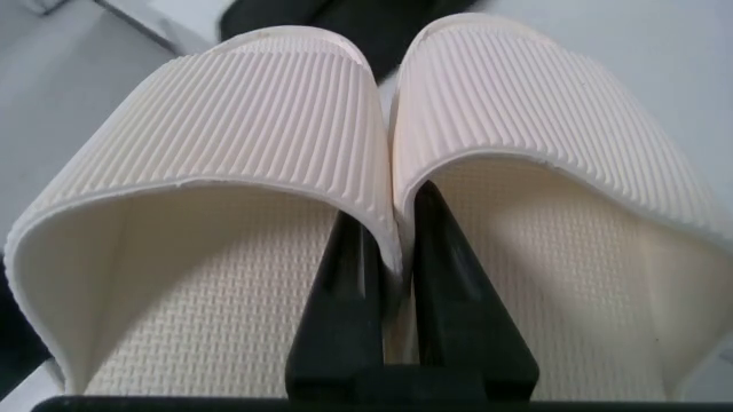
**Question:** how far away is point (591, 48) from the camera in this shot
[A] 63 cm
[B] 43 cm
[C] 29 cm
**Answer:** [C] 29 cm

